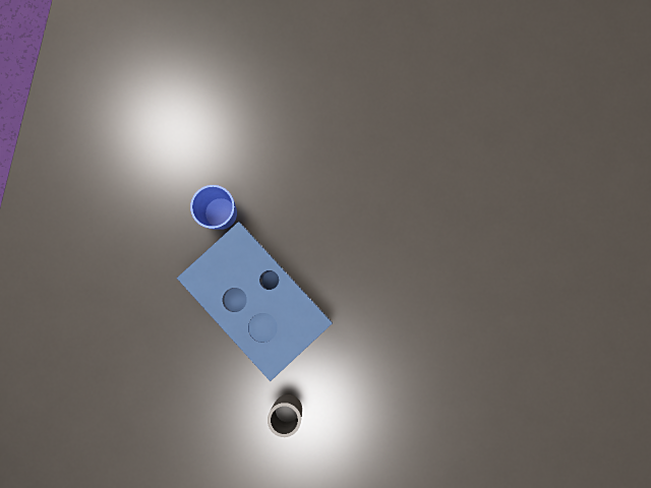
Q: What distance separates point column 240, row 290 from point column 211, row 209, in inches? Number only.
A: 6
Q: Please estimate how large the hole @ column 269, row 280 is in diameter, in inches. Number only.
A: 1
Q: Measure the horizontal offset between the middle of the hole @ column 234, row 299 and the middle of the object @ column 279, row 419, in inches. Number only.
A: 7
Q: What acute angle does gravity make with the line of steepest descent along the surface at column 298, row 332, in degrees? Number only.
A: 90
